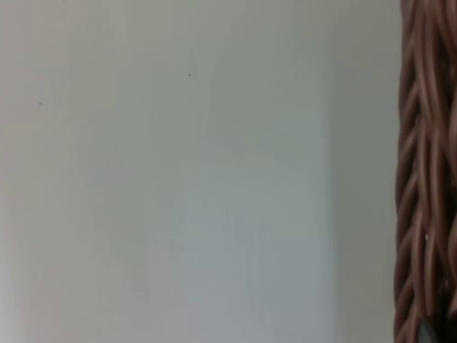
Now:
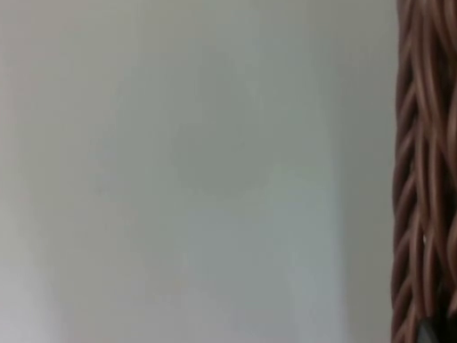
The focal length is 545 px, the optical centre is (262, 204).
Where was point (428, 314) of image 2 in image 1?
on the gripper
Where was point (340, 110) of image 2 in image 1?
[295, 44]
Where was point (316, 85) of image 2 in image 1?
[272, 16]
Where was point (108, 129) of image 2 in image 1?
[49, 40]
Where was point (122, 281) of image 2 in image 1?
[60, 201]
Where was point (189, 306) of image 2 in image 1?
[129, 232]
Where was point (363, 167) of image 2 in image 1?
[314, 106]
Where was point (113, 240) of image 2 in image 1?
[51, 157]
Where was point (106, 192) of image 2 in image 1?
[45, 107]
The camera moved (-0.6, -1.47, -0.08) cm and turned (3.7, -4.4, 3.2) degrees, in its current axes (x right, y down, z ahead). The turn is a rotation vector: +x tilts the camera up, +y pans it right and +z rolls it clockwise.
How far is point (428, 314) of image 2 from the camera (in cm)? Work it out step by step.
Same point in image 1: it moves with the camera, so can't triangulate
Estimated depth ≈ 14.2 cm
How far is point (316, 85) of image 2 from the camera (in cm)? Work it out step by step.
Same point in image 1: (272, 16)
Lens distortion: small
Corrected for the turn = (272, 16) rotated by (-3.7, 4.4, -3.2) degrees = (304, 53)
Parallax in y = 53 - 85 = -32 px
Pixels from centre = 53 - 204 = -151 px
Depth = (focal length * move down - pixels from centre * move ahead) / parallax = (545 * (-1.47) - (-151) * (-0.08)) / (-32) = (-801.15 - 12.08) / (-32) = -813.23 / (-32) = 25.4 cm
